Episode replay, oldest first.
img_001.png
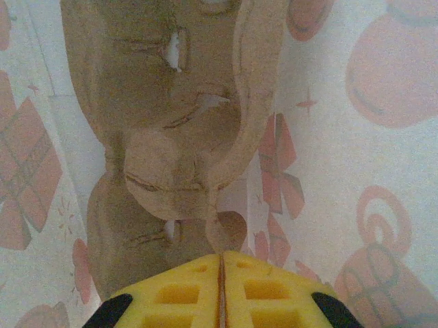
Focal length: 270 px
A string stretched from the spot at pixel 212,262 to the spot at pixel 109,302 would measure 3.1 cm.
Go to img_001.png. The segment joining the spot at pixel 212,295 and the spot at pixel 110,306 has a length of 2.3 cm.
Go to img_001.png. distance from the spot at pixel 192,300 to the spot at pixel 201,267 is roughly 1.1 cm
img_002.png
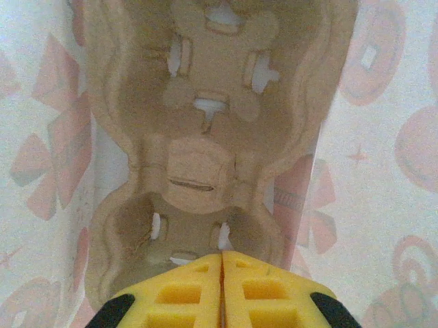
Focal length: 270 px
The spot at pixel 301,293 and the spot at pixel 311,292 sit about 0.2 cm from each other.
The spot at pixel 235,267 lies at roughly 7.8 cm from the camera.
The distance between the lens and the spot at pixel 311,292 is 6.4 cm.
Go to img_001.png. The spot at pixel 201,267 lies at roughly 7.9 cm from the camera.
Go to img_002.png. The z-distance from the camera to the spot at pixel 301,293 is 6.3 cm.
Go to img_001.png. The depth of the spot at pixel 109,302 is 6.0 cm.
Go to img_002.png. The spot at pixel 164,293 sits 6.8 cm from the camera.
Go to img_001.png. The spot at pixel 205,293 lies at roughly 6.5 cm from the camera.
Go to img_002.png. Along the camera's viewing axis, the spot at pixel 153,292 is 6.5 cm out.
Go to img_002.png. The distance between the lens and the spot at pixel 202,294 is 6.5 cm.
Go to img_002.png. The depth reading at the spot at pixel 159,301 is 6.4 cm.
